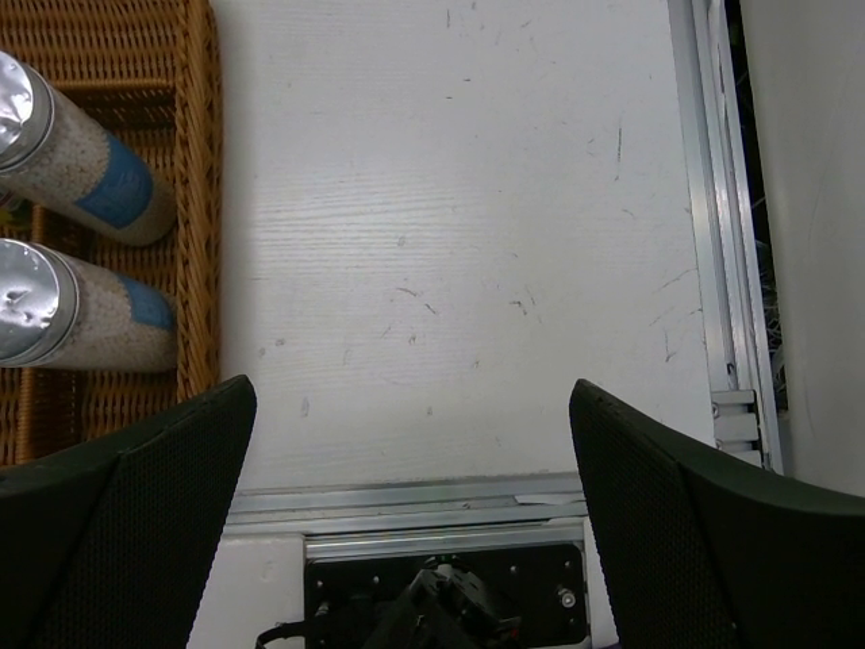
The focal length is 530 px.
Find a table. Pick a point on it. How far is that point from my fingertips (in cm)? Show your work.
Where the fingertips would meet: at (410, 391), depth ≈ 14.9 cm
Table: at (446, 244), depth ≈ 40.8 cm
Ahead = object depth − fingertip depth = 40.8 − 14.9 = 25.9 cm
Right of the fingertips ≈ 1.7 cm
Down from the fingertips ≈ -8.5 cm
Total distance = √(ahead² + right² + down²) = √(25.9² + 1.7² + (-8.5)²) = 27.3 cm
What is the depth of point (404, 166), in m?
0.413
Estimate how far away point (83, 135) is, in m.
0.279
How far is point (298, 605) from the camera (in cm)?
36.9
